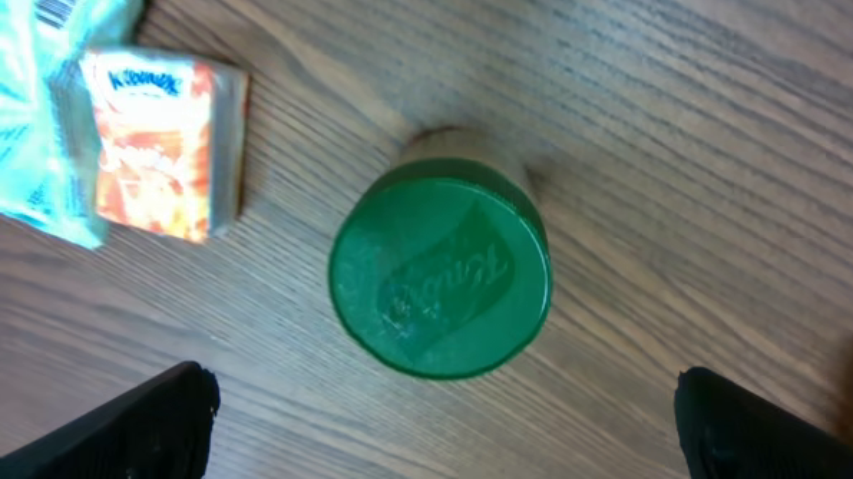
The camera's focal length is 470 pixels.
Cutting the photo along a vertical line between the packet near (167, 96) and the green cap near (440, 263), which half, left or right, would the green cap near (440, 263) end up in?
right
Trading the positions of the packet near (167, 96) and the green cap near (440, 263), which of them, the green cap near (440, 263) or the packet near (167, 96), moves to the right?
the packet
